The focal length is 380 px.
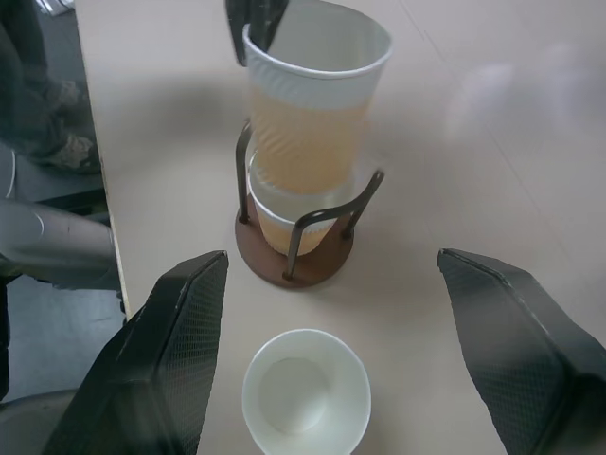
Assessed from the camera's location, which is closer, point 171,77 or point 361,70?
point 361,70

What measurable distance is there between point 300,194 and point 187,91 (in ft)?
0.78

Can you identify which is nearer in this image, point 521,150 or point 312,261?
point 312,261

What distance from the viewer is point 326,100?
0.536 ft

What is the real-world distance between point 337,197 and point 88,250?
0.33 meters

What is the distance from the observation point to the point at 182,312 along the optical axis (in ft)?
0.23

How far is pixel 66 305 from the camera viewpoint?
95.4 centimetres

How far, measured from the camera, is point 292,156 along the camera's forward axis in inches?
7.77

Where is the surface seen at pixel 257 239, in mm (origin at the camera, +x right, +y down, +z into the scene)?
(-35, 10, 324)

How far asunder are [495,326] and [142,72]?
0.43 meters

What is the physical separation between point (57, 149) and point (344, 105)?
106.9 centimetres

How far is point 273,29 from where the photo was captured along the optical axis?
0.18 meters

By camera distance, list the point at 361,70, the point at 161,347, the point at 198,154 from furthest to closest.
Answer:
the point at 198,154, the point at 361,70, the point at 161,347

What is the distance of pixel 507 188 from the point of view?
0.39m

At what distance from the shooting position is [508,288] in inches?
2.84

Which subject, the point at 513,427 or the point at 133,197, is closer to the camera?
the point at 513,427

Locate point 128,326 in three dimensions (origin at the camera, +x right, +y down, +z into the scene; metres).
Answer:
(-0.030, 0.017, 0.065)

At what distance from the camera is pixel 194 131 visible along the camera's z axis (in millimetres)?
373

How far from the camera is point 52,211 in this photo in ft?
1.36

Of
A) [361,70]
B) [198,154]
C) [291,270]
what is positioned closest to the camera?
[361,70]

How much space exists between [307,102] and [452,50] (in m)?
0.39

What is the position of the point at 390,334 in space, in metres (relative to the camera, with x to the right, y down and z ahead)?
(0.077, 0.089, 0.312)

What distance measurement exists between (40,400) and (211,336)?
371 millimetres
